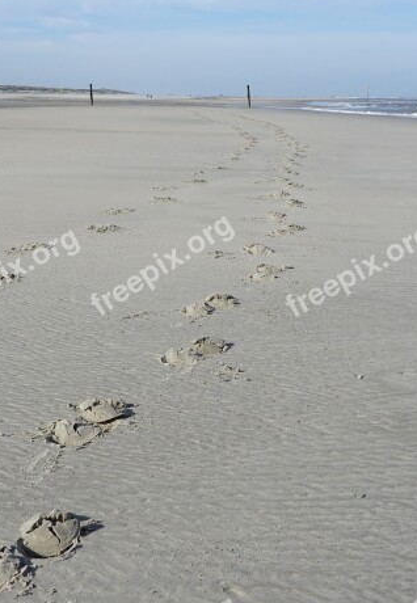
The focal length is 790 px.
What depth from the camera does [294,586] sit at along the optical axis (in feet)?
8.01

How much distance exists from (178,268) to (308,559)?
416 cm

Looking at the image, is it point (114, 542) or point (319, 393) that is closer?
point (114, 542)

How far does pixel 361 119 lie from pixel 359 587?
32625 mm

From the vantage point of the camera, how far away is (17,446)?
3.35 m

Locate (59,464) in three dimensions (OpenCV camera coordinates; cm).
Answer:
(-61, 67, 320)

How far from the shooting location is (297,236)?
7.79 m

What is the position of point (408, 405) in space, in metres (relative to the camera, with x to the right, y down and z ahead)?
(0.96, 0.50, 3.78)

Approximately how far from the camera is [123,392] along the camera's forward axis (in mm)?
3952

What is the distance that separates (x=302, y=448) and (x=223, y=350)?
4.29 ft

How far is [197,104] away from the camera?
5746 cm

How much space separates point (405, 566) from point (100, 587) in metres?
0.98

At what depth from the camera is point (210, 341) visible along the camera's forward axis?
4.60 metres

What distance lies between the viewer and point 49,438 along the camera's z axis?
136 inches

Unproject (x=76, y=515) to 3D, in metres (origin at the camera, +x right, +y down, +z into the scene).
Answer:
(-0.47, 0.77, 2.81)

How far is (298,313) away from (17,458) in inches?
101

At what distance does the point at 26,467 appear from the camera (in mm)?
3172

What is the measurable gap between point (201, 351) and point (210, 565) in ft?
6.75

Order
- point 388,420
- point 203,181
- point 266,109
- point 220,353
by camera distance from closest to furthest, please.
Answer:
point 388,420 → point 220,353 → point 203,181 → point 266,109

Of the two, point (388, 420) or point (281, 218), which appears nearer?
point (388, 420)

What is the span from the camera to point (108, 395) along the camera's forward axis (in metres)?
3.92

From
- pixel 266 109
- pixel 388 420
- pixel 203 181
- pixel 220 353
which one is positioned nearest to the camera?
pixel 388 420

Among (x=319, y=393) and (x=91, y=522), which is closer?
(x=91, y=522)
